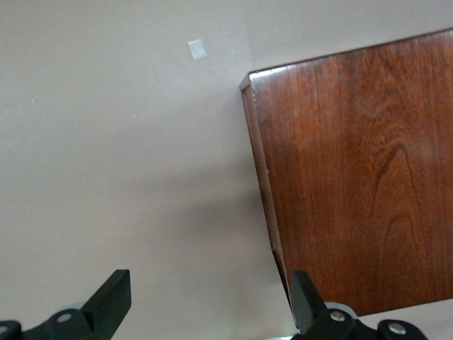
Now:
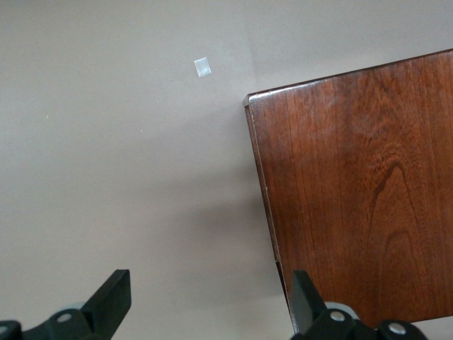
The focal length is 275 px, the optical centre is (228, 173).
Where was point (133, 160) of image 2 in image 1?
[125, 147]
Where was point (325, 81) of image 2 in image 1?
[329, 58]
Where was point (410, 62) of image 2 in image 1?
[416, 40]
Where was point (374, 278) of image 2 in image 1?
[375, 262]
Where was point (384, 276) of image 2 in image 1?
[385, 261]
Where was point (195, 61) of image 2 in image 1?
[189, 43]
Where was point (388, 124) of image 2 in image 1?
[392, 104]
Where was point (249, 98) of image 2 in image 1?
[250, 76]
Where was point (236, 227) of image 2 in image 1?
[232, 215]
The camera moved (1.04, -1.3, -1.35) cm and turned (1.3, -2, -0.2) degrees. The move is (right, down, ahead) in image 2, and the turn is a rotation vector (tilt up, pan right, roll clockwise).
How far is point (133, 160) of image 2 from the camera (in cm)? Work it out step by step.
In image 1: (125, 147)
Lens distortion: small
With the camera's turn undone = (125, 147) rotated by (-1.3, 2, 0.2) degrees = (136, 153)
Disparity in y = 153 - 160 = -7 px, too small to triangulate
Estimated depth ≈ 54.0 cm
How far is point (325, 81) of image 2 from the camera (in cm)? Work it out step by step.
In image 1: (329, 58)
Lens distortion: small
With the camera's turn undone = (329, 58) rotated by (-1.3, 2, 0.2) degrees = (339, 64)
Disparity in y = 64 - 81 = -17 px
Pixels from centre = 64 - 173 = -109 px
Depth = (focal length × move down - pixels from centre × move ahead) / disparity = (275 × (-1.3) - (-109) × (-1.35)) / (-17) = (-357.5 - 147.15) / (-17) = -504.65 / (-17) = 29.7 cm
